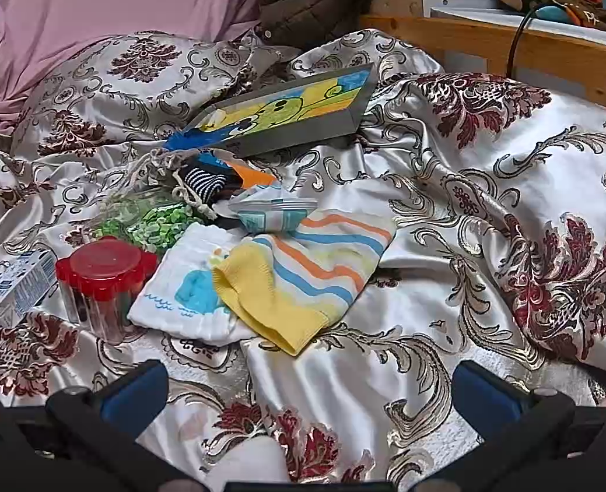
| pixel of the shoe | not in view |
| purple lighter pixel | no purple lighter in this image |
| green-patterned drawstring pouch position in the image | [146, 221] |
